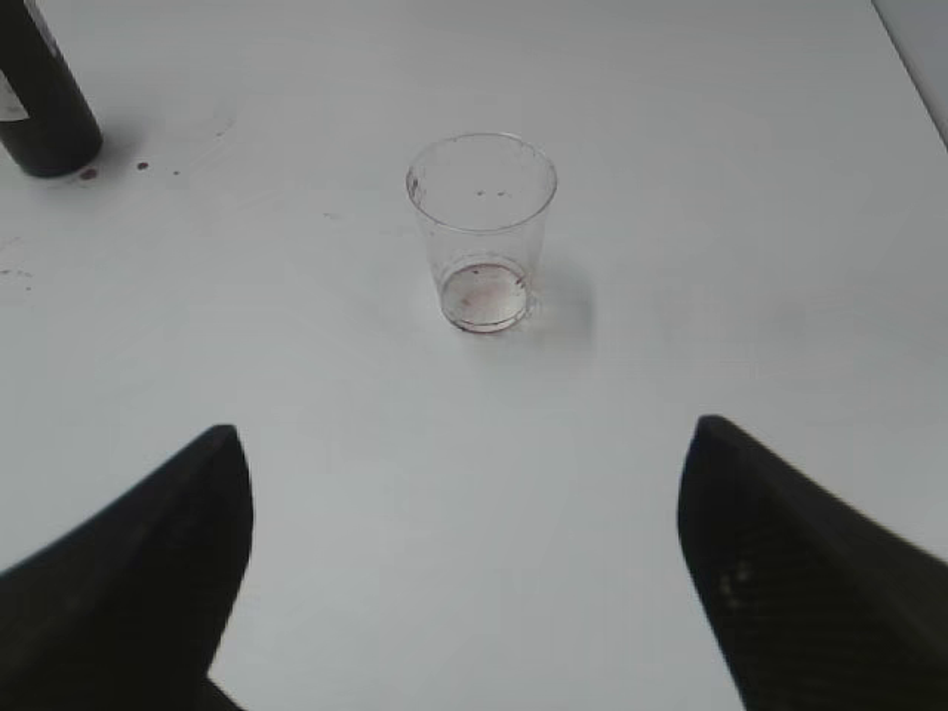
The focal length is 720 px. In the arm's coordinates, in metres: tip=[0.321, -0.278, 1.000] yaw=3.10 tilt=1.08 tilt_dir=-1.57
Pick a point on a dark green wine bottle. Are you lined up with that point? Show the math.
Dark green wine bottle: at (51, 134)
Where the gripper would land if lowered vertically: below the image
Gap right in the image ≈ -0.268 m
Gap up in the image ≈ 0.324 m
Image right, in the arm's axes = (cos(yaw), sin(yaw)) = (cos(3.10), sin(3.10)) = (-0.999, 0.042)
Image up, in the arm's axes = (-sin(yaw), cos(yaw)) = (-0.042, -0.999)
Move = gap right * image right + gap up * image up = -0.268 * (-0.999, 0.042) + 0.324 * (-0.042, -0.999) = (0.254, -0.335) m
Target = tip + move = (0.321, -0.278) + (0.254, -0.335) = (0.575, -0.613) m
Distance to move = sqrt(0.254^2 + (-0.335)^2) = 0.420 m
Lined up (within 0.02 m)? 0.420 >= 0.02, so no
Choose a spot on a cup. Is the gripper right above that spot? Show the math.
Cup: at (482, 188)
Where the gripper would land if lowered vertically: below the image
Gap right in the image ≈ -0.001 m
Gap up in the image ≈ 0.247 m
Image right, in the arm's axes = (cos(yaw), sin(yaw)) = (cos(3.10), sin(3.10)) = (-0.999, 0.042)
Image up, in the arm's axes = (-sin(yaw), cos(yaw)) = (-0.042, -0.999)
Move = gap right * image right + gap up * image up = -0.001 * (-0.999, 0.042) + 0.247 * (-0.042, -0.999) = (-0.009, -0.247) m
Target = tip + move = (0.321, -0.278) + (-0.009, -0.247) = (0.312, -0.525) m
Distance to move = sqrt((-0.009)^2 + (-0.247)^2) = 0.247 m
Lined up (within 0.02 m)? 0.247 >= 0.02, so no
